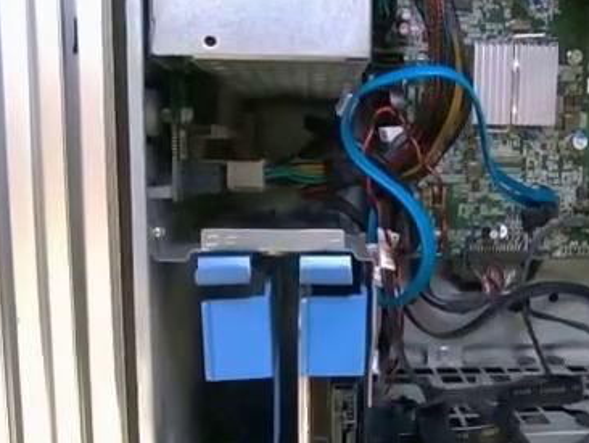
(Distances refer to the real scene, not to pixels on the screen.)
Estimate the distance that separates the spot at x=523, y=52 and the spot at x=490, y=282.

120 mm.

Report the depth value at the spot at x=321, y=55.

184 mm.

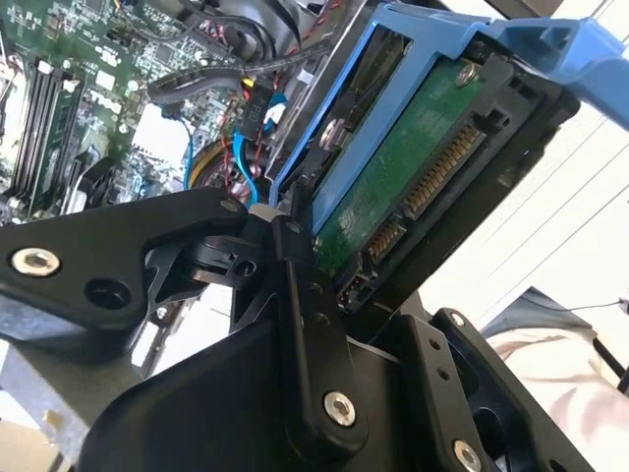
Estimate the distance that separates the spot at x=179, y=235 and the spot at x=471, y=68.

79 mm.

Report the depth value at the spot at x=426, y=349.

93 mm.

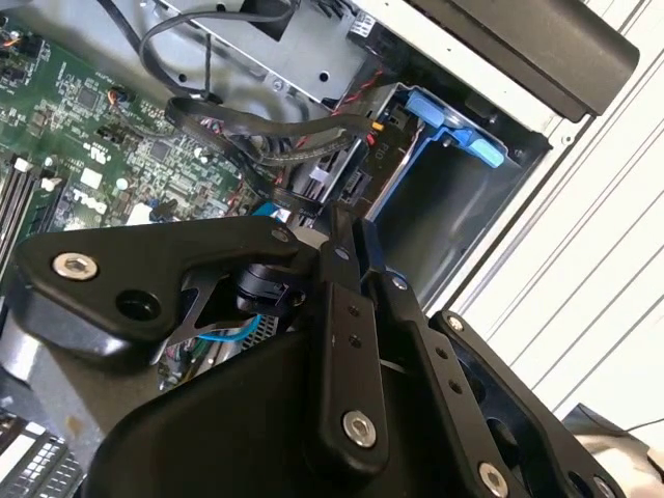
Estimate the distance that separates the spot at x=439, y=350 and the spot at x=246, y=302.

51 mm.

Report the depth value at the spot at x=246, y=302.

111 mm.

